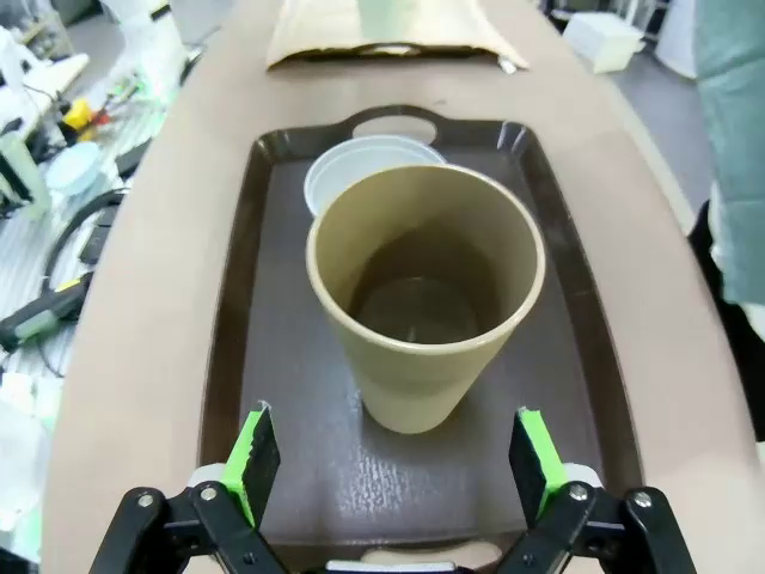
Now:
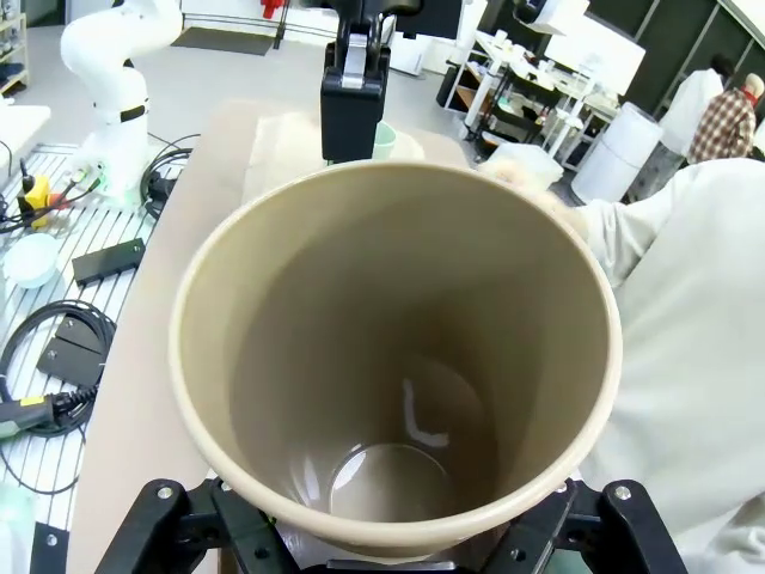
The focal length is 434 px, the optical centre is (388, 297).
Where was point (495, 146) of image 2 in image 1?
[566, 21]
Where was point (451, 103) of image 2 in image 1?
out of view
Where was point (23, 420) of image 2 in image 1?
[58, 307]
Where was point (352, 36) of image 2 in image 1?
out of view
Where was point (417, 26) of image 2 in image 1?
out of view
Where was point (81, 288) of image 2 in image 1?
[124, 179]
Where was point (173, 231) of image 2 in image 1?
[199, 85]
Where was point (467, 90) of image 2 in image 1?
out of view
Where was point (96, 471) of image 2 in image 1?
[97, 311]
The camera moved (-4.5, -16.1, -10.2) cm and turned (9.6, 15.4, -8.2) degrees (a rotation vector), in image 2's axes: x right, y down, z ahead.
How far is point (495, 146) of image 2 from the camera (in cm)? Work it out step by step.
Same point in image 1: (566, 21)
Lens distortion: too large to triangulate
Depth ≈ 299.2 cm
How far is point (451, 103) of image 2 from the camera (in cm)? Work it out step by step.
Same point in image 1: out of view, so can't triangulate
Depth ≈ 338.6 cm
